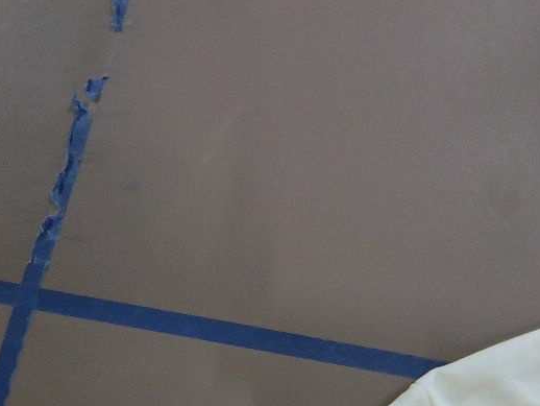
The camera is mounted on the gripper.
the spot at (16, 183) depth (from camera) (inches) = 9.4
farther of the spot at (126, 275) and the spot at (414, 46) = spot at (414, 46)
depth at the spot at (68, 372) (inches) = 8.5
camera-to-spot at (0, 128) distance (inches) = 9.7
point-to-point distance the spot at (414, 46)–the spot at (0, 128) (inches) = 8.7
